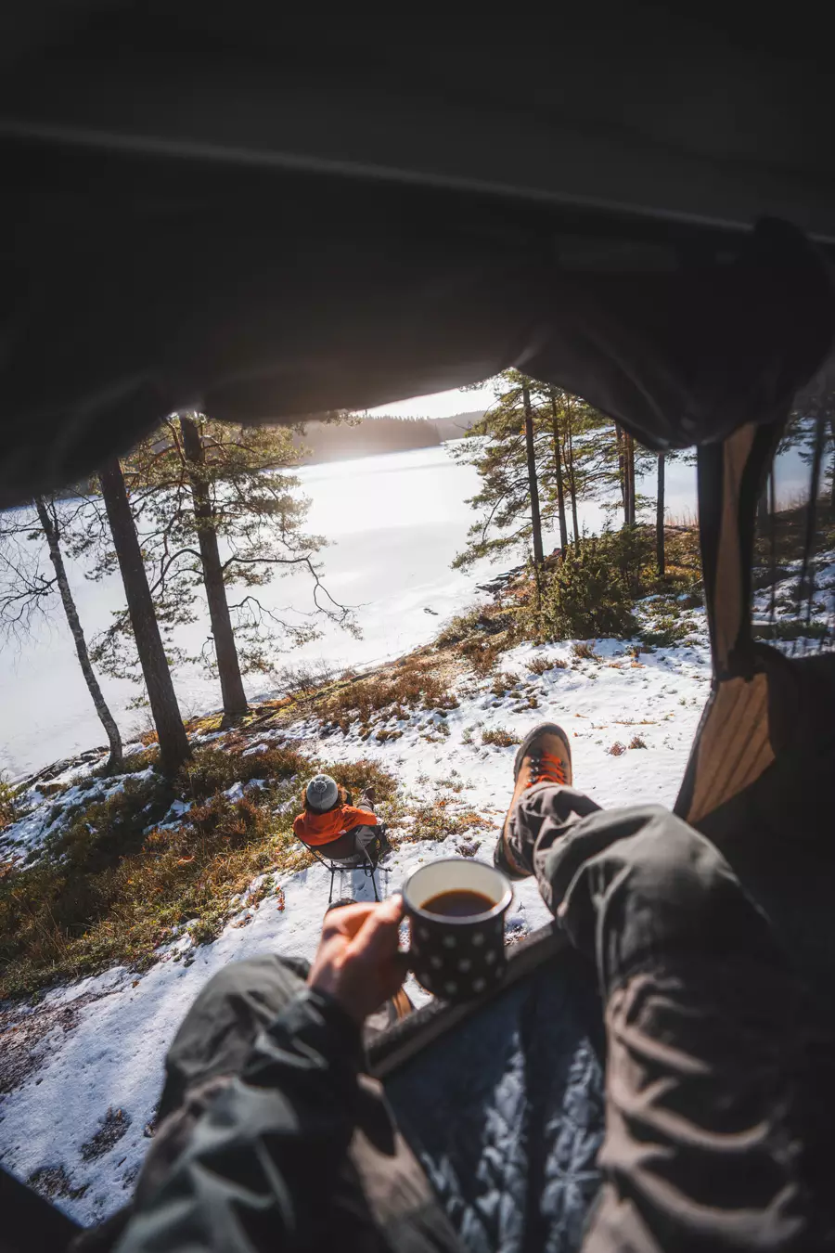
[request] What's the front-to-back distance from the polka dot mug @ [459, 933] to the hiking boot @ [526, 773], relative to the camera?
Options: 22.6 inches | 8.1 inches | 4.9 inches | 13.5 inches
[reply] 13.5 inches
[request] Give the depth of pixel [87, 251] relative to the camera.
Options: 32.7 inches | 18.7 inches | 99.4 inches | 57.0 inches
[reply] 18.7 inches
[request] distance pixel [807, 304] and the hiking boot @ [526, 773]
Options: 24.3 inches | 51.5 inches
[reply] 24.3 inches
